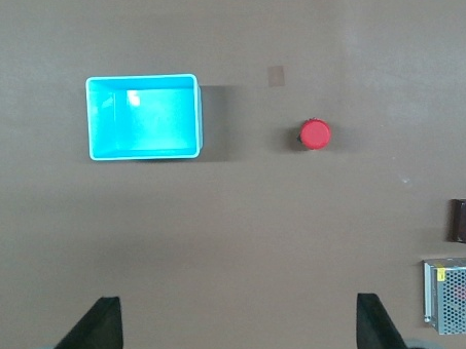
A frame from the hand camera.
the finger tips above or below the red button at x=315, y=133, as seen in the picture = below
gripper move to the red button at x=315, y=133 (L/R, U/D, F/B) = 72mm to the right, 58mm up, 353mm forward
